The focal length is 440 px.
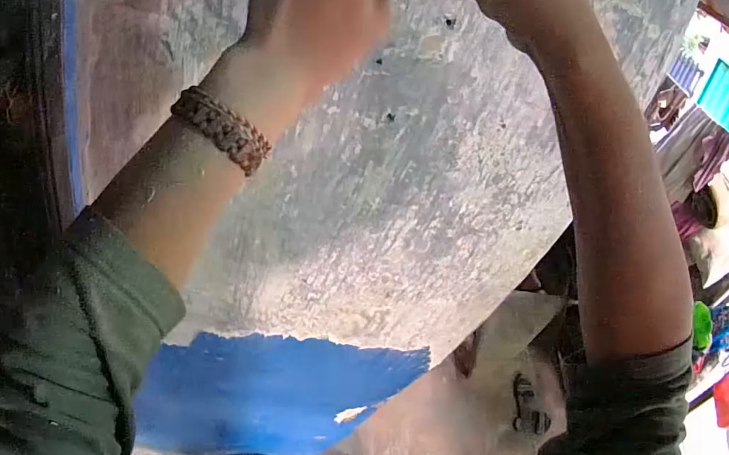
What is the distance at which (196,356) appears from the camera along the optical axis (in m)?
0.69

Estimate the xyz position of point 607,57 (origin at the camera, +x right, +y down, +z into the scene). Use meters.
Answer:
(0.113, -0.072, 0.163)

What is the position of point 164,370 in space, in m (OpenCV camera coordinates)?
(-0.365, 0.275, 0.727)

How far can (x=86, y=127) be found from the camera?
1.140 ft

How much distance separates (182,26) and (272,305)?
1.316ft

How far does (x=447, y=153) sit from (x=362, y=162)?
90 millimetres

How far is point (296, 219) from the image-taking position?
18.85 inches

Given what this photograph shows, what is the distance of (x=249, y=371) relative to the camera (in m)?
0.74

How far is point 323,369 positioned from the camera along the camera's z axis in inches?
29.07

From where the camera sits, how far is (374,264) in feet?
1.82

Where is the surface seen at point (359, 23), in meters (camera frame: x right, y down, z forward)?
(0.002, -0.107, 0.212)

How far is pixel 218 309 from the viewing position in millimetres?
583

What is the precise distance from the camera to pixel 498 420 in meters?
1.70

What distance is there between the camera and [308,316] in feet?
2.03

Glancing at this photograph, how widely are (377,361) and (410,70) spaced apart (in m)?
0.52
